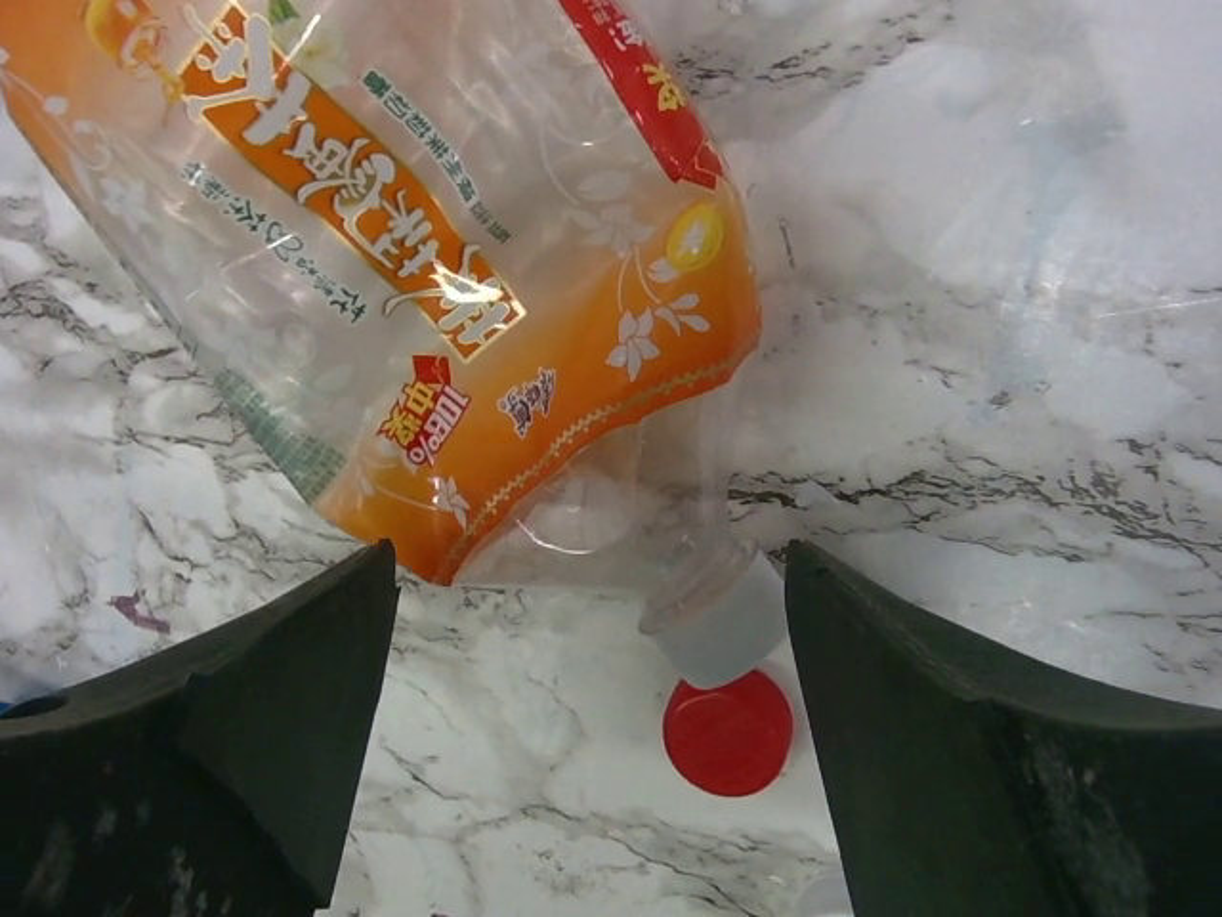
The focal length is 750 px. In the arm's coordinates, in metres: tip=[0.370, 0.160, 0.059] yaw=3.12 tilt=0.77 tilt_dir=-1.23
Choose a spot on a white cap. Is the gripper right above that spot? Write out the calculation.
White cap: at (715, 640)
Spot straight below the gripper: (650, 515)
Gap right in the picture ≈ 0.024 m
Gap up in the picture ≈ -0.015 m
Picture right, in the arm's axes = (cos(yaw), sin(yaw)) = (cos(3.12), sin(3.12)) = (-1.000, 0.022)
Picture up, in the arm's axes = (-sin(yaw), cos(yaw)) = (-0.022, -1.000)
Move = gap right × picture right + gap up × picture up = 0.024 × (-1.000, 0.022) + (-0.015) × (-0.022, -1.000) = (-0.024, 0.016) m
Target = tip + move = (0.370, 0.160) + (-0.024, 0.016) = (0.346, 0.176) m
Distance to move = √((-0.024)² + 0.016²) = 0.029 m
Lined up (within 0.02 m)? 0.029 ≥ 0.02, so no
